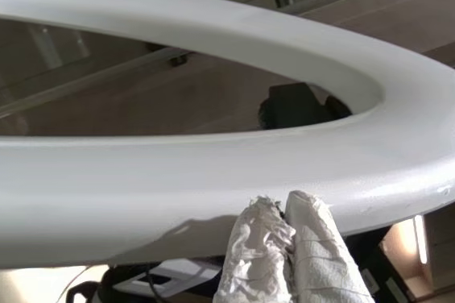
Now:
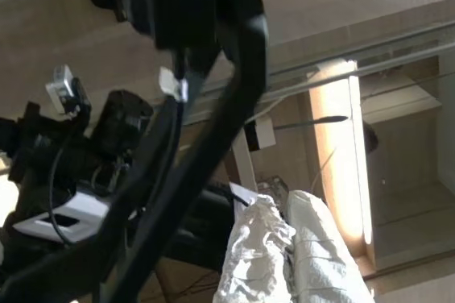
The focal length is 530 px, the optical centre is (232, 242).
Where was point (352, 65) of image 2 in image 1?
hidden
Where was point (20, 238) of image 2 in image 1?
[118, 296]
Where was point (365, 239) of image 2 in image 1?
[420, 259]
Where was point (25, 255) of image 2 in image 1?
out of view
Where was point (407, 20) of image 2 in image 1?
out of view
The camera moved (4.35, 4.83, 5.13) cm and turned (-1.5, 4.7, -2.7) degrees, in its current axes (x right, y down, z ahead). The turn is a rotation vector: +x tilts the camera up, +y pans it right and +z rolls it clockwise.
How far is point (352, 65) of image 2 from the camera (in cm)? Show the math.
Match in image 1: hidden, so can't triangulate
Depth by eye ~ 114.2 cm
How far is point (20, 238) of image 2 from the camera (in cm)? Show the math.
Match in image 1: (118, 296)
Lens distortion: small
With the camera's turn undone = (118, 296) rotated by (1.5, -4.7, 2.7) degrees = (70, 276)
Parallax in x = 70 - 20 = 50 px
Pixels from centre = 70 - 232 = -162 px
Depth = (focal length * move right - pixels from centre * move ahead) / parallax = (530 * 4.35 - (-162) * 5.13) / 50 = (2305.5 - (-831.06)) / 50 = 3136.56 / 50 = 62.7 cm
